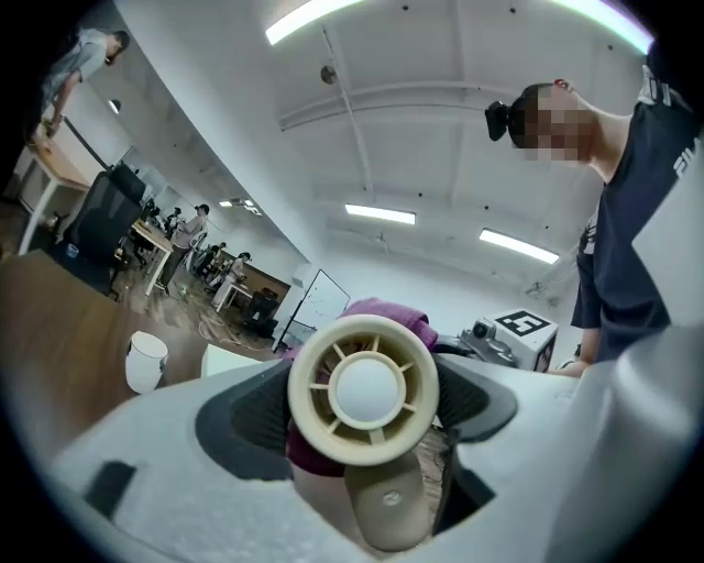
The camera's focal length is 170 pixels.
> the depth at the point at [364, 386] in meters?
0.09
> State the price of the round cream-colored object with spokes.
Can't tell its price from the photo.
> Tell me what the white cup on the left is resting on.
The white cup is on a brown wooden-looking tabletop.
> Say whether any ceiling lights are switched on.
Yes, several ceiling lights are on.
